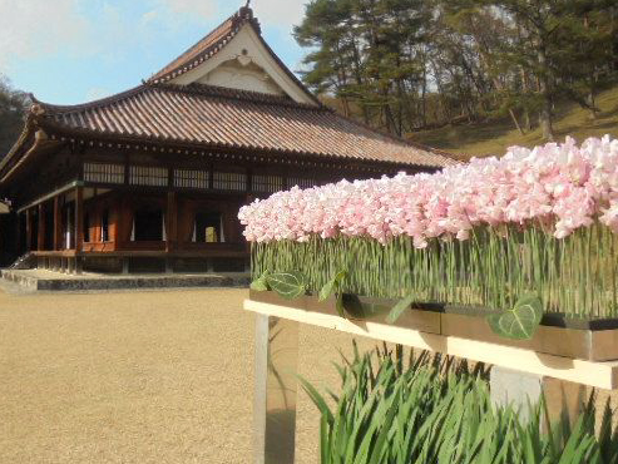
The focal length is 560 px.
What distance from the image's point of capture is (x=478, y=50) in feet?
122

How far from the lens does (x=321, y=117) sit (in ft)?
62.3

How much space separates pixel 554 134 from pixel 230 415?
30.5 meters

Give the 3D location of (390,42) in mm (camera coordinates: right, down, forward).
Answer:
(5151, -12079, 36084)

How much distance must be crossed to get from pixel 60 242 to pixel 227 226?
5704mm

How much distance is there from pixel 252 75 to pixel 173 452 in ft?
53.3

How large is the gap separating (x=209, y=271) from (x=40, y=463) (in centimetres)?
1193

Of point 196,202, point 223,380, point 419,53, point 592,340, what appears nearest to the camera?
point 592,340

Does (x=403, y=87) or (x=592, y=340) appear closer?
(x=592, y=340)

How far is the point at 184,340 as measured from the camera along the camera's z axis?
271 inches

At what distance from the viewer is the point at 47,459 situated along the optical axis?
123 inches

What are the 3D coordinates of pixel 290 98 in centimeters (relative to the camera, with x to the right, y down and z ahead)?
(-64, -445, 1874)

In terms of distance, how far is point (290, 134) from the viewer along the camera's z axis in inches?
634

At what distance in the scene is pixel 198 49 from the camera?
19.6 m

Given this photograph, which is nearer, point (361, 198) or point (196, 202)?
point (361, 198)

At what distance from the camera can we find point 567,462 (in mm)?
1261

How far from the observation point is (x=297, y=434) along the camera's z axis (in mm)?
3696

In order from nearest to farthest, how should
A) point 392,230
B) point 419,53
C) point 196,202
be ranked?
point 392,230 → point 196,202 → point 419,53

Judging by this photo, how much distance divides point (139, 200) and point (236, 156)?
112 inches

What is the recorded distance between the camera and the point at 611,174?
4.25ft

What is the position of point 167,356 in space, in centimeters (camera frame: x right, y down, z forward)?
(-152, 134, 595)

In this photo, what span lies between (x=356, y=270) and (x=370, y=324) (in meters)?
0.23

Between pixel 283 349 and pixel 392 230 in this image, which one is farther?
pixel 283 349
